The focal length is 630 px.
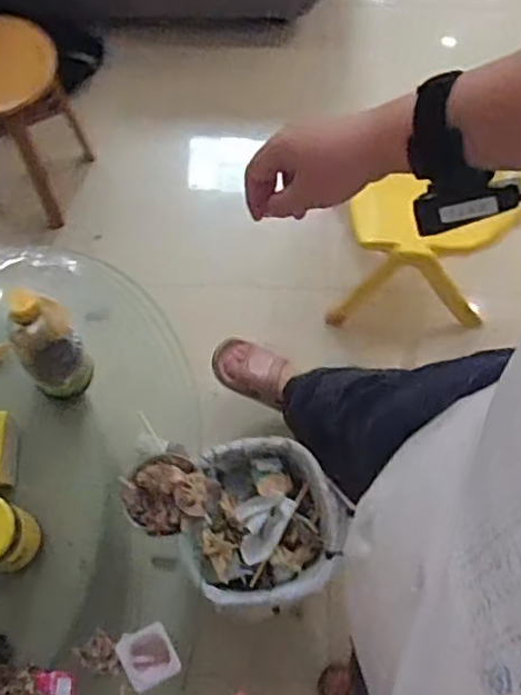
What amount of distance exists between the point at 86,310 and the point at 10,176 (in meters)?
0.345

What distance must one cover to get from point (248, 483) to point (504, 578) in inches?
32.11

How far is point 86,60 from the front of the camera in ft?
4.985

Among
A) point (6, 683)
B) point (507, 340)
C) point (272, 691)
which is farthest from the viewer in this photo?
point (507, 340)

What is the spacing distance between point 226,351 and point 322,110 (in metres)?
0.937

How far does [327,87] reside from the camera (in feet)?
5.929

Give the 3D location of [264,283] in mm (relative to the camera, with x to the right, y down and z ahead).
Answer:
(6, -138, 1455)

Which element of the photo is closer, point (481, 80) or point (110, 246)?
point (481, 80)

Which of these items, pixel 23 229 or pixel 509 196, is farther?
pixel 23 229

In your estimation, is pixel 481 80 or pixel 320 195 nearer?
pixel 481 80

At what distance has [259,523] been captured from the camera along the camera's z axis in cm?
100.4

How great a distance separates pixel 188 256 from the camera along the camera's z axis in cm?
145.1

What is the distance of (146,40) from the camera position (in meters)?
1.580

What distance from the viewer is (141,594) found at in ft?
3.593

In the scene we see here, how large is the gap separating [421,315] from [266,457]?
543 millimetres

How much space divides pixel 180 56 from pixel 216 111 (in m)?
0.160

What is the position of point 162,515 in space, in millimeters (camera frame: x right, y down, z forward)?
(-123, 212, 771)

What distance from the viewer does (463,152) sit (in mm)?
449

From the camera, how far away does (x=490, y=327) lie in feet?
4.661

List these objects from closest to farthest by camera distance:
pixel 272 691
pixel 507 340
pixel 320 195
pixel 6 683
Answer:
pixel 320 195 → pixel 6 683 → pixel 272 691 → pixel 507 340

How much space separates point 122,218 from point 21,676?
1045 millimetres

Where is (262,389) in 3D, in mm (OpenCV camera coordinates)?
(2, 81, 1183)

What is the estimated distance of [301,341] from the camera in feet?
4.780
